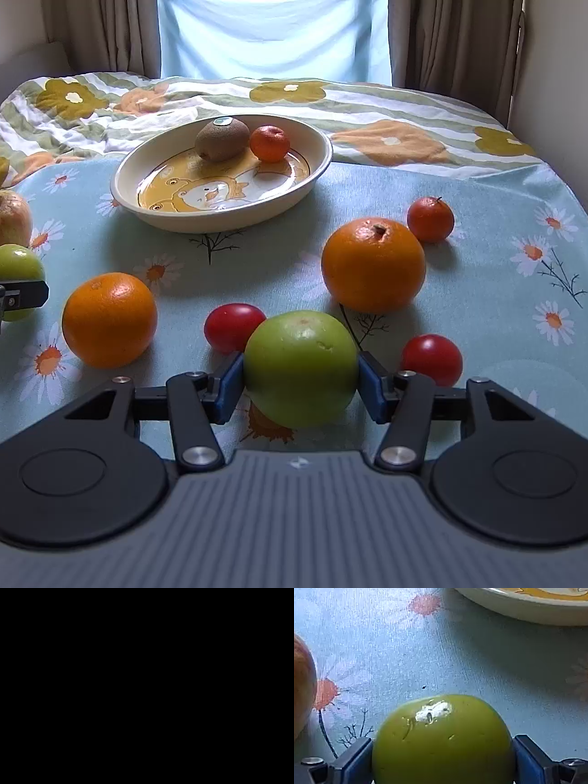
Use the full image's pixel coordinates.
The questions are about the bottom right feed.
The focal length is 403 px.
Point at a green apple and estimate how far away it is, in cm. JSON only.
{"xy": [443, 767], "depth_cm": 11.9}
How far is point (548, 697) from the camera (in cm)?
21.4
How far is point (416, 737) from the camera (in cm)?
12.3
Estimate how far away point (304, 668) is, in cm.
18.2
